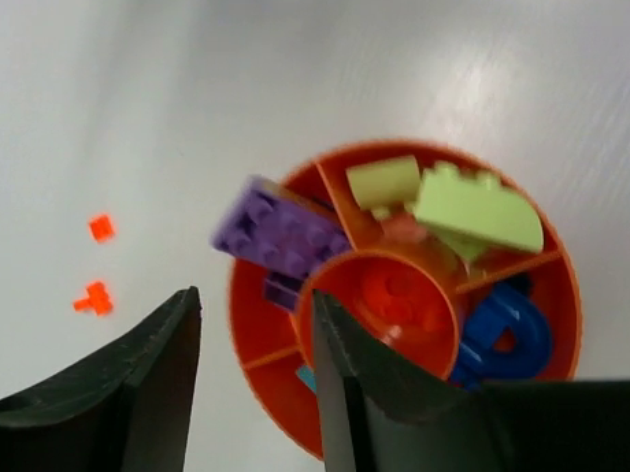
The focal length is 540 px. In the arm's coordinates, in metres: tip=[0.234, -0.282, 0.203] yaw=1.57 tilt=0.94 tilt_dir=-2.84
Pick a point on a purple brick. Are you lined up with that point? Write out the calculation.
Purple brick: at (267, 230)
Going straight down, the gripper lands at: (342, 278)
Offset right in the image ≈ -0.025 m
Offset up in the image ≈ 0.021 m
Image right, in the arm's axes = (cos(yaw), sin(yaw)) = (cos(1.57), sin(1.57)) = (0.001, 1.000)
Image up, in the arm's axes = (-sin(yaw), cos(yaw)) = (-1.000, 0.001)
Move = offset right × image right + offset up × image up = -0.025 × (0.001, 1.000) + 0.021 × (-1.000, 0.001) = (-0.021, -0.025) m
Target = tip + move = (0.234, -0.282) + (-0.021, -0.025) = (0.213, -0.307) m
Distance to move = √((-0.021)² + (-0.025)²) = 0.033 m
Lined up (within 0.02 m)? 0.033 ≥ 0.02, so no
